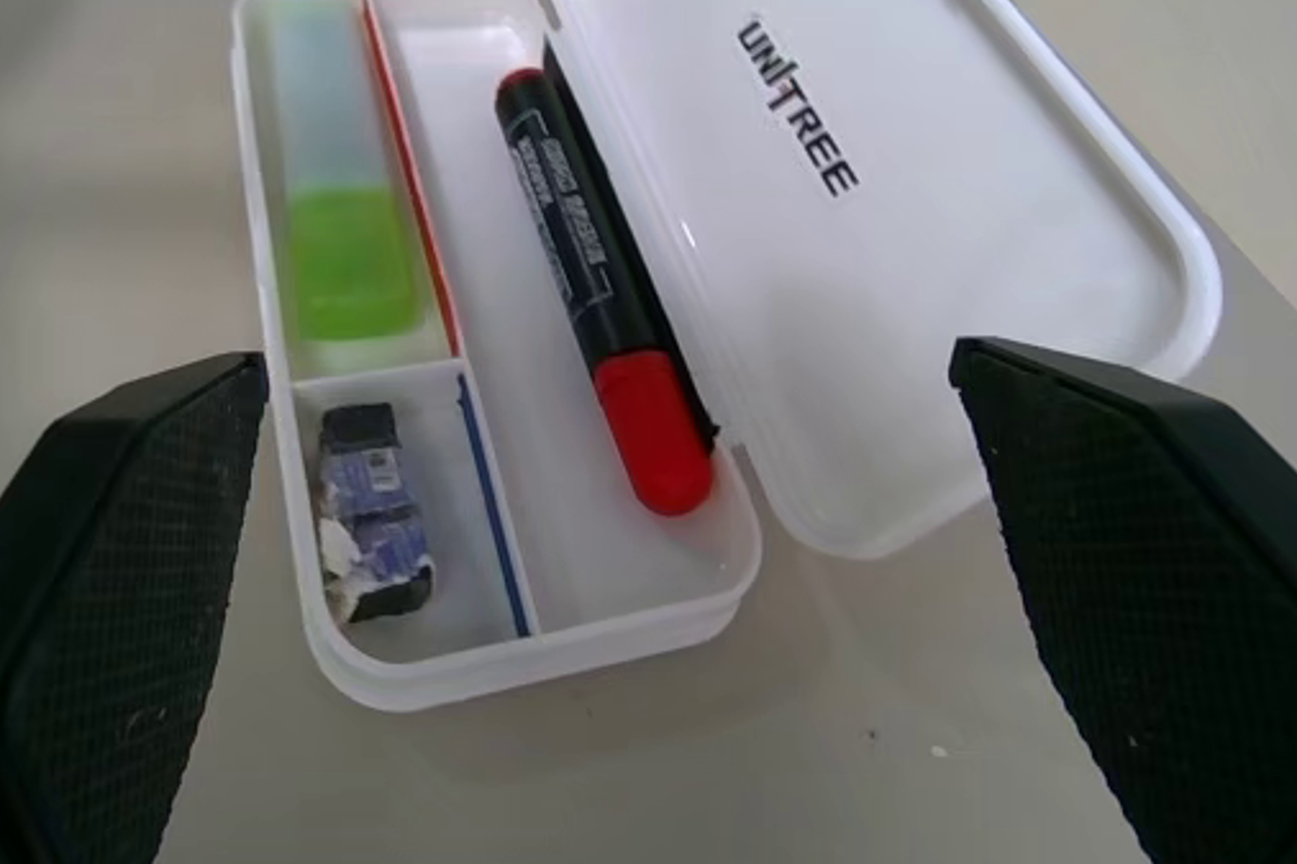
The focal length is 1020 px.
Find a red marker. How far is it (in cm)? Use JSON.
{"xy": [598, 293], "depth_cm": 22.5}
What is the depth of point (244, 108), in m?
0.258
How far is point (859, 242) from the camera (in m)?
0.189
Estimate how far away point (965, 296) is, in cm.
16.9
